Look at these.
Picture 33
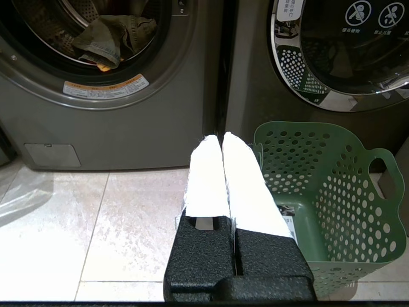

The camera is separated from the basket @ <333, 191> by 78.2 centimetres.
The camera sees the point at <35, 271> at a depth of 75.0 centimetres.
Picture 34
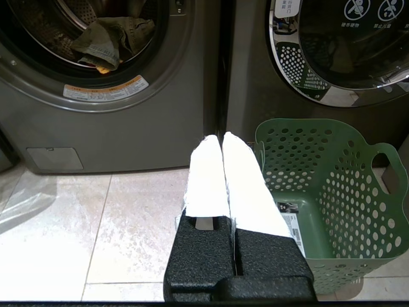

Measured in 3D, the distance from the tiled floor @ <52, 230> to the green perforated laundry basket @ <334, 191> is 86.7 centimetres.
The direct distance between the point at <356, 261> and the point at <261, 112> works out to 46.7 centimetres.
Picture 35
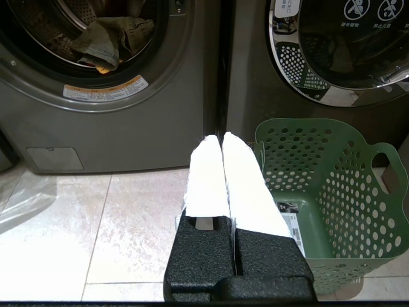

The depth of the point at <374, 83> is 71.8 centimetres.
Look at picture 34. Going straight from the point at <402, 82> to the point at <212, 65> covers 49.7 centimetres.
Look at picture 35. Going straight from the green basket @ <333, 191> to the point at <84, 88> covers 77.7 centimetres.
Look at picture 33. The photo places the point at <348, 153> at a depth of 71.8 centimetres.
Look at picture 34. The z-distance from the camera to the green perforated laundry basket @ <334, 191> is 79.5 centimetres.
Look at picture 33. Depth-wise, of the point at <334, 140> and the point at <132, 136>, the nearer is the point at <334, 140>.
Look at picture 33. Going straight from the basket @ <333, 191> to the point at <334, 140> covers 15.0 centimetres.
